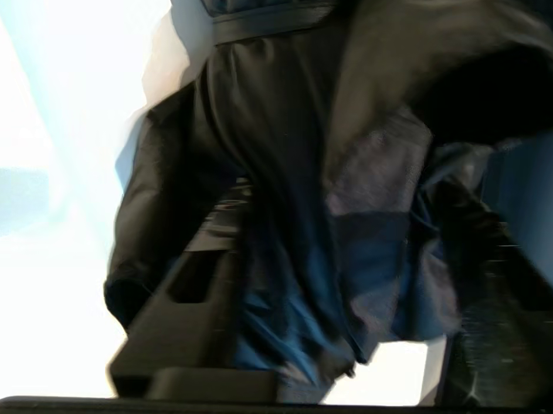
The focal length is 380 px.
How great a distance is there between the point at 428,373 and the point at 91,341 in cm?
40.5

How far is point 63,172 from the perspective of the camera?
25.3 cm

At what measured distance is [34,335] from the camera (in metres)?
0.289

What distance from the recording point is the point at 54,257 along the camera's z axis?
273 millimetres

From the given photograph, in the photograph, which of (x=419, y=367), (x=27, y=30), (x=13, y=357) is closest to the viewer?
(x=27, y=30)

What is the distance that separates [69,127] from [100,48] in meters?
0.052

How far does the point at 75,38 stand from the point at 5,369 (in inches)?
9.47

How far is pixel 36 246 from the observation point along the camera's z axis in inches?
10.43

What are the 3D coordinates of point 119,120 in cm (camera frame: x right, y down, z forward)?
(-10.0, -5.5, 25.0)

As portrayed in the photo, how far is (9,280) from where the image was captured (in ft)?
0.871

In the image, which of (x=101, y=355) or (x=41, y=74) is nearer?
(x=41, y=74)

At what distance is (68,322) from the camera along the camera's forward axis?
29.9 centimetres

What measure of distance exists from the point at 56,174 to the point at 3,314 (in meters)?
0.108

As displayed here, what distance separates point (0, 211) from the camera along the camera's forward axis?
0.247m

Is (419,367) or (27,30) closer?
(27,30)

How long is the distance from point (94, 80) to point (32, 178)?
73mm

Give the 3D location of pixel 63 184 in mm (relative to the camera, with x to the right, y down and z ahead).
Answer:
(-138, -14, 256)

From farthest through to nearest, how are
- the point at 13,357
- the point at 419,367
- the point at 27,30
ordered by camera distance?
the point at 419,367 → the point at 13,357 → the point at 27,30

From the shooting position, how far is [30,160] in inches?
9.55

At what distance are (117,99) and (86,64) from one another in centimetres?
2.4

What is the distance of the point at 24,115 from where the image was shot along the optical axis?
9.11 inches

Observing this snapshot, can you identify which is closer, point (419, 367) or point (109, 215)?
point (109, 215)

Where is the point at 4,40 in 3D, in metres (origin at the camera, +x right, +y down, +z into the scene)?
(-0.145, -0.089, 0.214)
